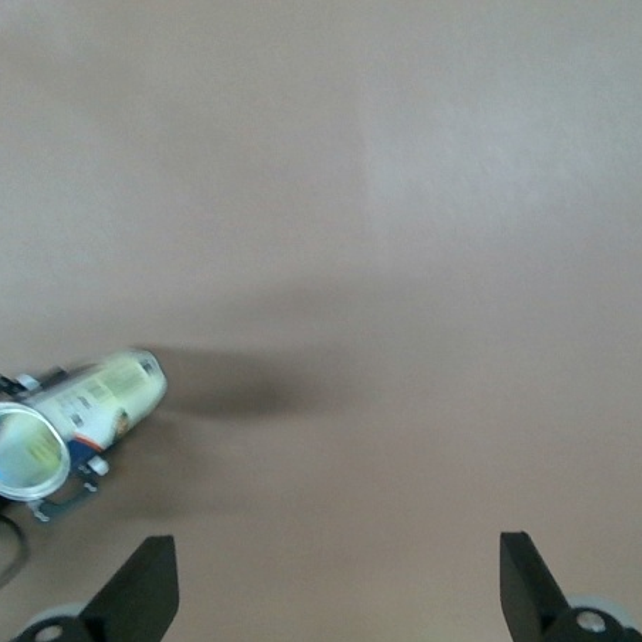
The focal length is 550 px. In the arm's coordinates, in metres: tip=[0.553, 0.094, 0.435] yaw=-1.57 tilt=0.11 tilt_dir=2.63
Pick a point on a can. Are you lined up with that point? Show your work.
Can: pixel (26, 443)
Where the gripper would land: (383, 313)
Gap right in the picture ≈ -0.293 m
Gap up in the picture ≈ -0.083 m
Picture right, in the arm's axes = (cos(yaw), sin(yaw)) = (cos(-1.57), sin(-1.57)) = (0.001, -1.000)
Picture up, in the arm's axes = (-sin(yaw), cos(yaw)) = (1.000, 0.001)
Move = gap right × picture right + gap up × picture up = -0.293 × (0.001, -1.000) + (-0.083) × (1.000, 0.001) = (-0.083, 0.293) m
New position = tip + move = (0.553, 0.094) + (-0.083, 0.293) = (0.470, 0.387) m
Length of the move = √((-0.083)² + 0.293²) = 0.305 m
Lined up (within 0.02 m)? 0.305 ≥ 0.02, so no
